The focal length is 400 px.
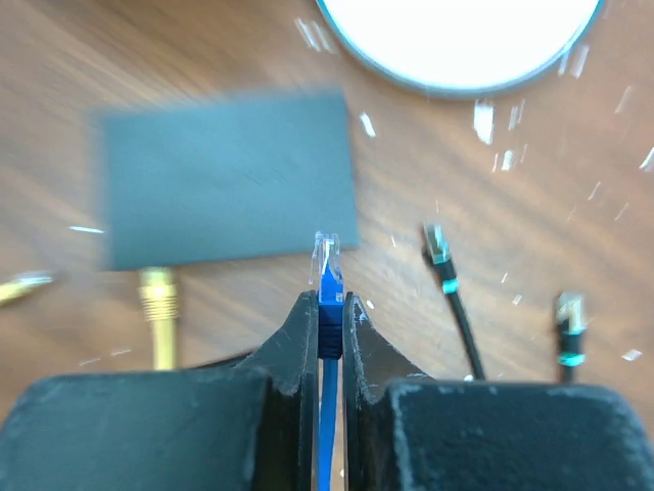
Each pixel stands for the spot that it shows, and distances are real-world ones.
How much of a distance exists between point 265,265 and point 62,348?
14.5 cm

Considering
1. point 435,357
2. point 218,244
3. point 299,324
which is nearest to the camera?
point 299,324

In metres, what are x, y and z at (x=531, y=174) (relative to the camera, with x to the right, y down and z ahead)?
(0.129, -0.051, 0.262)

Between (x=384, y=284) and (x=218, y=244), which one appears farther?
(x=384, y=284)

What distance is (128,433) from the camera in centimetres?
3.1

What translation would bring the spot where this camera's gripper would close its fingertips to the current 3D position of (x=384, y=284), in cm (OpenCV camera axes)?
(3.3, 0.3, 11.2)

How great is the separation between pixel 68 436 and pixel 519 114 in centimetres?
29.2

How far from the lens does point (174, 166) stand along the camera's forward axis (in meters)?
0.240

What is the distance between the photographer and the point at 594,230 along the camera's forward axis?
0.261 m

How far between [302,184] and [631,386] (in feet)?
0.811

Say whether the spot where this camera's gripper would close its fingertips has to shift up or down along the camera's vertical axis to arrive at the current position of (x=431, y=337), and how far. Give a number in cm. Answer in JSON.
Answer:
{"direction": "down", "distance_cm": 3.7}

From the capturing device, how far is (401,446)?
31 mm

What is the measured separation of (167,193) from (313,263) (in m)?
0.098

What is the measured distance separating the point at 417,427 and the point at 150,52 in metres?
0.307

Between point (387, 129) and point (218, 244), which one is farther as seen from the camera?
point (387, 129)

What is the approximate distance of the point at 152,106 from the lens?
26.6 centimetres

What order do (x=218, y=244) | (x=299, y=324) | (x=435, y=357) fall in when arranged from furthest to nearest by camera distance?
(x=435, y=357), (x=218, y=244), (x=299, y=324)

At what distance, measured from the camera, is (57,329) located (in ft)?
0.863

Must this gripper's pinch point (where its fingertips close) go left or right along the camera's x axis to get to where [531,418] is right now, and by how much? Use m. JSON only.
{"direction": "right", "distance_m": 0.017}

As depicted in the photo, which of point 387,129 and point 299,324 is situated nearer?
point 299,324

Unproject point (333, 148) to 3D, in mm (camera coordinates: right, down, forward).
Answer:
(-1, -61, 239)

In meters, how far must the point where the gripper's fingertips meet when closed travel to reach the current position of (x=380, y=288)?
0.116

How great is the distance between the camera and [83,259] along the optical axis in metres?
0.264

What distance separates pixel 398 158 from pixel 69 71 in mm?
228

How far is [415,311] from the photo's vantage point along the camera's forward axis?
26.0 cm

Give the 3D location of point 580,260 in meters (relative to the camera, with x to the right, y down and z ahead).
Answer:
(0.161, 0.006, 0.260)

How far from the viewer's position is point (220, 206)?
23.9 centimetres
